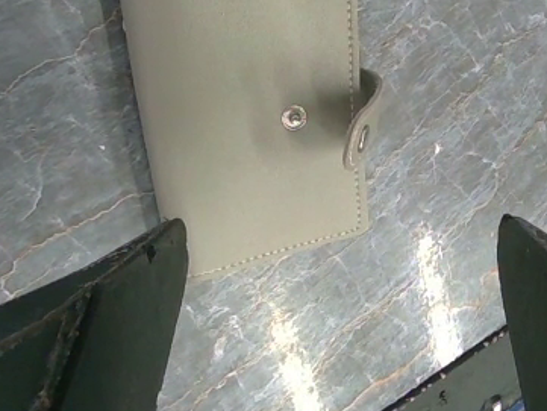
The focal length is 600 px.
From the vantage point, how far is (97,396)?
0.103 m

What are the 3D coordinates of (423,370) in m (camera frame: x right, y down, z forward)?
(0.078, 0.086, 0.309)

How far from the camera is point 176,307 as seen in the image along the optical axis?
0.146 m

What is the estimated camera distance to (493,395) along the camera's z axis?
1.121 ft

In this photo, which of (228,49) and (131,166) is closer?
(228,49)

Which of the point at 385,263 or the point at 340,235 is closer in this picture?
the point at 340,235

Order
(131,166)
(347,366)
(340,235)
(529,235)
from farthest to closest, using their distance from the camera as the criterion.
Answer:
(347,366)
(340,235)
(131,166)
(529,235)

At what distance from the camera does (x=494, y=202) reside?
292mm

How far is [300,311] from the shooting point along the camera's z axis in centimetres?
26.0

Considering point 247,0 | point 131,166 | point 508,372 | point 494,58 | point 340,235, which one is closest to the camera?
point 247,0

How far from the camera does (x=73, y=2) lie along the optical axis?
18.1 centimetres

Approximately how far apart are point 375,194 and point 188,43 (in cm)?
11.2

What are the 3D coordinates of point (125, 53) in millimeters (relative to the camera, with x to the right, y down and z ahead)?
(-47, -49, 193)

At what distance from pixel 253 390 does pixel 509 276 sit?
154 millimetres

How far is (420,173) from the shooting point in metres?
0.264

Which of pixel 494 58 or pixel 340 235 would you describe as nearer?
pixel 340 235

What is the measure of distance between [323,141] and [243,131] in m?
0.030

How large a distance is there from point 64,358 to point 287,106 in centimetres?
12.6

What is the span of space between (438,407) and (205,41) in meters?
0.240

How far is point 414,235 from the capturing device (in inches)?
10.81

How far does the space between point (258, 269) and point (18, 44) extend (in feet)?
0.387

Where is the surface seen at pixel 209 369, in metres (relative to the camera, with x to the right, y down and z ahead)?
(-0.025, 0.065, 0.248)

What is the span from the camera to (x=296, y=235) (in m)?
0.220
